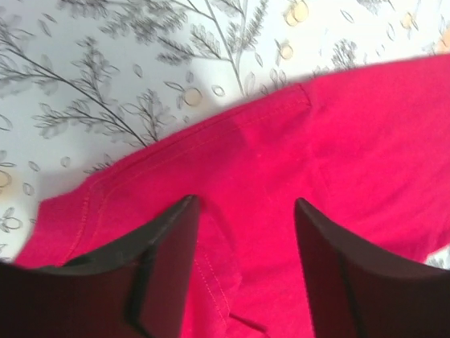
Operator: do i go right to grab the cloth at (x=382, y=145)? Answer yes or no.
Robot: Yes
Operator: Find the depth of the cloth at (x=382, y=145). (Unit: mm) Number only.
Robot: 216
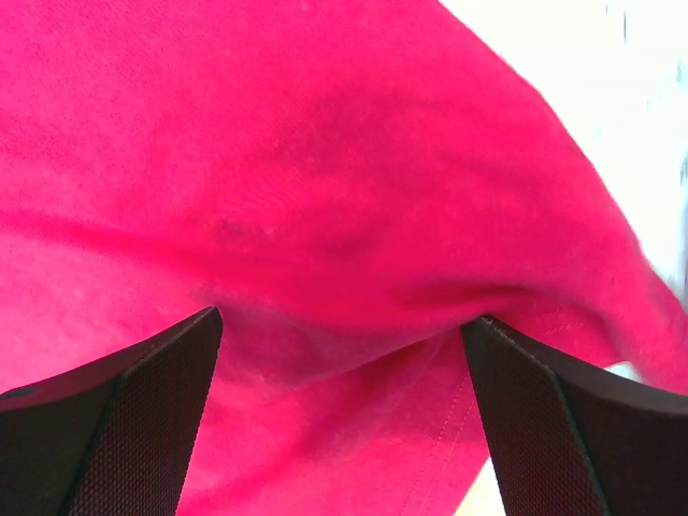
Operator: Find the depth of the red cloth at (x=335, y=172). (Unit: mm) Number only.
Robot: 142
